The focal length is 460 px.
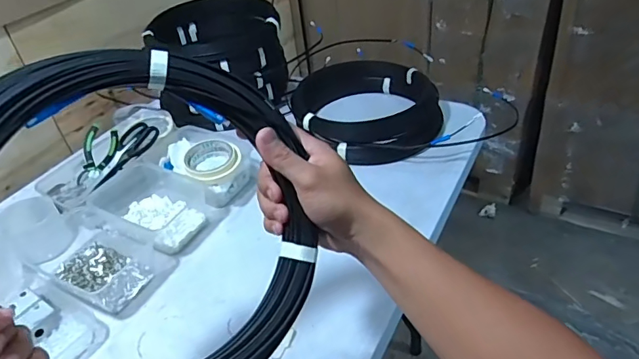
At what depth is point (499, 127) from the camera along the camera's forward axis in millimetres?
1480

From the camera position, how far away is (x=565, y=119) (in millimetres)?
1395

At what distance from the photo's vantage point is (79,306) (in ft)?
2.10

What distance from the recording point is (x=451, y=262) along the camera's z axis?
1.253 ft

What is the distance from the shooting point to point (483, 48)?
140.2 cm

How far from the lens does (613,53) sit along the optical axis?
120.6 centimetres

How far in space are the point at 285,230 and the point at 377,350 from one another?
0.770 ft

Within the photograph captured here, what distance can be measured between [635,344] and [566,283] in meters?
0.23

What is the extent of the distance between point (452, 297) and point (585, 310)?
47.23 inches

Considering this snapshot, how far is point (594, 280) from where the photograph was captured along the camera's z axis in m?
1.40

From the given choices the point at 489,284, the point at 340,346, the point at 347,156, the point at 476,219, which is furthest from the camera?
the point at 476,219

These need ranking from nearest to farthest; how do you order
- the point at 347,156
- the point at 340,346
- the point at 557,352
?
the point at 557,352 → the point at 340,346 → the point at 347,156

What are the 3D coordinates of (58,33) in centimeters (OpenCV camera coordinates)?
(-56.1, -31.3, 98.8)

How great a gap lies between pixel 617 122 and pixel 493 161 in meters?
0.40

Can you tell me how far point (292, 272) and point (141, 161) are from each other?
1.651 ft

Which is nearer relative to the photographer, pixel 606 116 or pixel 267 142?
pixel 267 142

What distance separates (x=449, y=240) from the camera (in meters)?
1.71

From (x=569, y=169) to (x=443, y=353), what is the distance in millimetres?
1335

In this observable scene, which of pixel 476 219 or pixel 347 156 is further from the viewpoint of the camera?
pixel 476 219

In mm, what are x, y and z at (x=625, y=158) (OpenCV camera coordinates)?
(924, -62, 1389)

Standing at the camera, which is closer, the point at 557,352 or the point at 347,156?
the point at 557,352

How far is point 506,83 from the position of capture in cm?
142.6

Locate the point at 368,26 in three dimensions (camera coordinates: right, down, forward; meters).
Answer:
(0.165, -0.516, 1.549)
